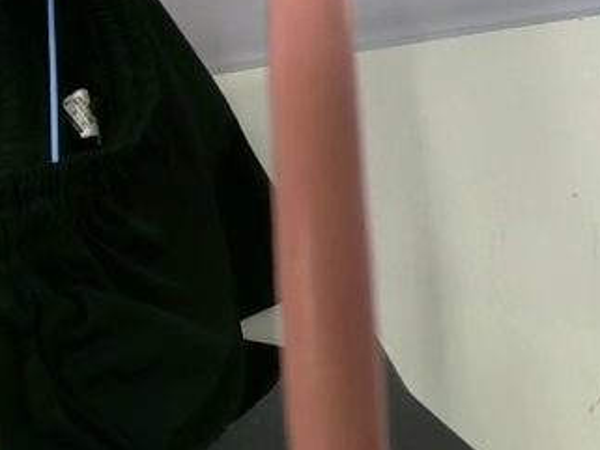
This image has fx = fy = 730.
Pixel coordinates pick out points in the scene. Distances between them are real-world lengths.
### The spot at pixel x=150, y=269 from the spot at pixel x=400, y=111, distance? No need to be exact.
15 inches

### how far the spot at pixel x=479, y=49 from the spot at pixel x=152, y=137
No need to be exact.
18 inches

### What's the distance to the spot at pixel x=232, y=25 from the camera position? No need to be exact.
32 inches

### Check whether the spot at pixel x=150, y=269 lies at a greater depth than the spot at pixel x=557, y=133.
nope

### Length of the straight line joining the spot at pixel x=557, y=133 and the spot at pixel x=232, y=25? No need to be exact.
14 inches

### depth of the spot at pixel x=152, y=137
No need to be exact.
17 inches

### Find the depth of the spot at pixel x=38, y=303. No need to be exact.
13 inches

